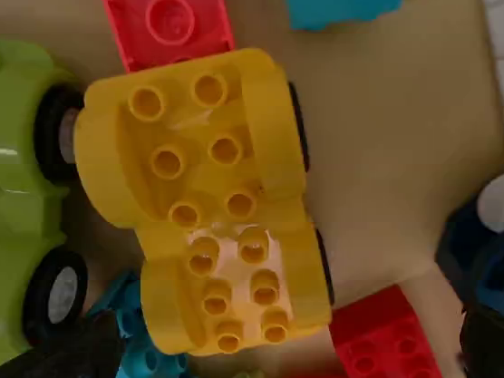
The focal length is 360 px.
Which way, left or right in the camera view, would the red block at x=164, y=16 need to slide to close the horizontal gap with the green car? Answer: left
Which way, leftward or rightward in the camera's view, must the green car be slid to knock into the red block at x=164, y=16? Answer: rightward
